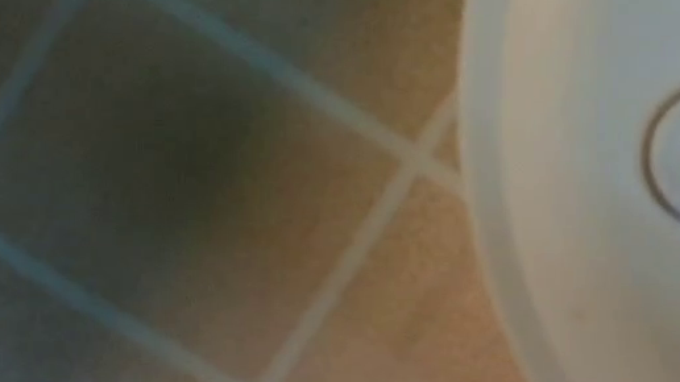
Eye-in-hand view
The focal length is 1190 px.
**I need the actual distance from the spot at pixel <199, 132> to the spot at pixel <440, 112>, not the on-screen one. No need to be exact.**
3cm

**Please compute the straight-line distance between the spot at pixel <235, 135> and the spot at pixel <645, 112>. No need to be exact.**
6cm

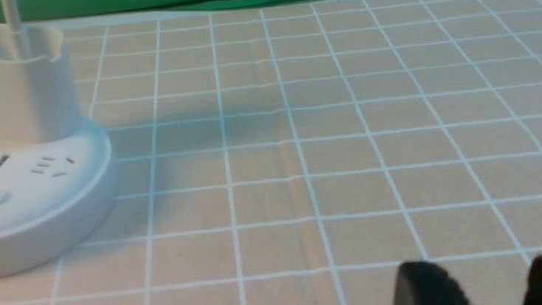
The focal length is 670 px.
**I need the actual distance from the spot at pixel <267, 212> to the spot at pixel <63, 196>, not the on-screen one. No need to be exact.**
11cm

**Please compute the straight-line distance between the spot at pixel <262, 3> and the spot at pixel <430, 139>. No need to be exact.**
25cm

